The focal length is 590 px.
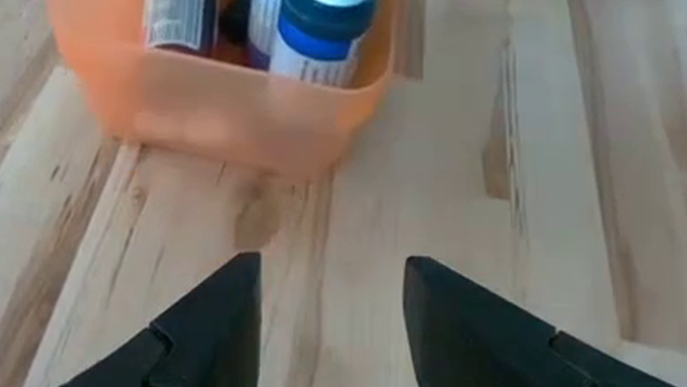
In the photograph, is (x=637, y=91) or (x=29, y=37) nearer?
(x=29, y=37)

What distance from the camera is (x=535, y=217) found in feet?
0.905

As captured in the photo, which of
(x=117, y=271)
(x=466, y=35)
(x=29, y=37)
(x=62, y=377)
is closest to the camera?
(x=62, y=377)

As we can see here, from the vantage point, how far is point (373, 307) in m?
0.234

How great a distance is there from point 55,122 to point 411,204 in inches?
6.35

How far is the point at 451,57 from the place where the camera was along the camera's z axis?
0.323 m

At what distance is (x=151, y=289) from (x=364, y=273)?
8.4cm

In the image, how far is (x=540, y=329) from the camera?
79 millimetres

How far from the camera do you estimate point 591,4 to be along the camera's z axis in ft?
1.232

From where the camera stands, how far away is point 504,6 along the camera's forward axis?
357 mm

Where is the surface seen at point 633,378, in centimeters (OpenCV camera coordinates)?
(3.1, 2.0, 6.7)

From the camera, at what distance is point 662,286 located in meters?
0.270

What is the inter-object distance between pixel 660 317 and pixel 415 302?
0.203 m

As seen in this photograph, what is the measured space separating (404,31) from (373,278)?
0.497 feet

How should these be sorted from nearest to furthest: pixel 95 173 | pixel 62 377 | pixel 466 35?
pixel 62 377 → pixel 95 173 → pixel 466 35

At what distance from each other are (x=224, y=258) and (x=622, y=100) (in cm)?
23.4

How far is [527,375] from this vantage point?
0.221 ft

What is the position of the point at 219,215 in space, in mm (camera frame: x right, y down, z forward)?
(-52, 9, 241)

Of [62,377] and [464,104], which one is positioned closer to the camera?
[62,377]

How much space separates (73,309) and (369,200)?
5.06 inches

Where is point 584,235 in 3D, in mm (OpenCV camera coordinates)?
(108, 19, 276)

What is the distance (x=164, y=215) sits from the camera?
0.773ft
